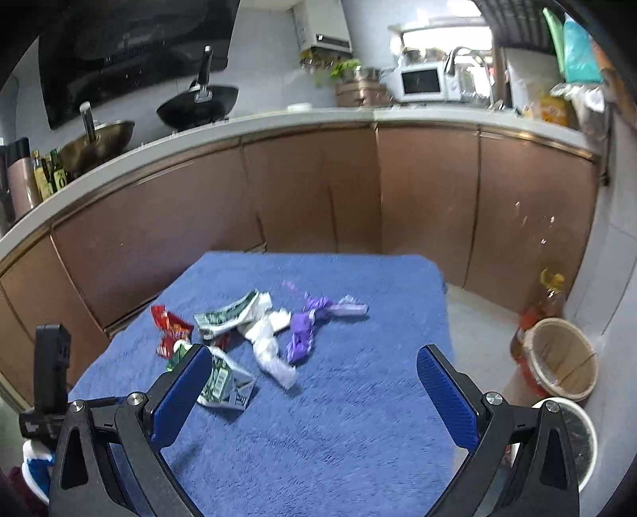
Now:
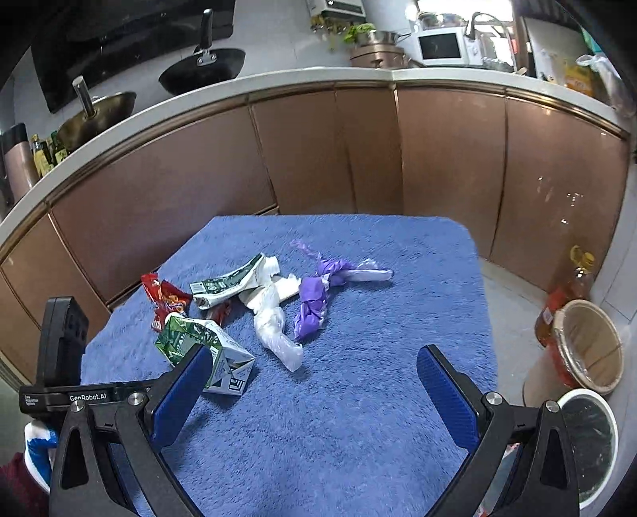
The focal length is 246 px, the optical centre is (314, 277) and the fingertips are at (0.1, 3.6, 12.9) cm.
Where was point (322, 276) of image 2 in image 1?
[309, 312]
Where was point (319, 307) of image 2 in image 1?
[307, 337]
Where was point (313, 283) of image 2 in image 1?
[302, 318]
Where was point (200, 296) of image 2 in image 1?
[204, 327]
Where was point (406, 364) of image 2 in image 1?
[379, 380]
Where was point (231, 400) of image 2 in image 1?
[236, 413]
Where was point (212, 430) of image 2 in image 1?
[220, 438]
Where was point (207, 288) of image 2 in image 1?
[209, 320]
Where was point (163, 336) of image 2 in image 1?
[174, 361]
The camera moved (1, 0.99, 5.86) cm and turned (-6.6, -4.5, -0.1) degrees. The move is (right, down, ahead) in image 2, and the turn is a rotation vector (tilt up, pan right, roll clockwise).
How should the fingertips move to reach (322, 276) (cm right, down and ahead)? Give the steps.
Same point in image 1: (309, 312)
Lens distortion: small
Corrected for the turn = (309, 312) rotated by (6.6, 4.5, 0.1) degrees = (328, 283)
Shift in y = 283 - 276 = 7 px, too small to triangulate
Estimated depth ≈ 28.6 cm
Right of the camera ≈ 0.8 cm
Down from the camera ≈ 0.0 cm
Offset = (right, down, depth) - fingertips = (0.8, 0.0, 28.6) - (0.1, 3.6, 12.9) = (0.7, -3.6, 15.7) cm
Between the fingers? no
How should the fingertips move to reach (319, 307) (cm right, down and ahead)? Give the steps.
Same point in image 1: (307, 337)
Lens distortion: small
Corrected for the turn = (307, 337) rotated by (6.6, 4.5, 0.1) degrees = (326, 308)
Shift in x = 326 - 319 = 7 px, too small to triangulate
Estimated depth ≈ 26.0 cm
Right of the camera = (x - centre x) * depth / focal length = (319 - 314) * 26.0 / 246 = 0.5 cm
Down from the camera = (y - centre y) * depth / focal length = (307 - 277) * 26.0 / 246 = 3.2 cm
Offset = (right, down, depth) - fingertips = (0.5, 3.2, 26.0) - (0.1, 3.6, 12.9) = (0.4, -0.4, 13.1) cm
Between the fingers? no
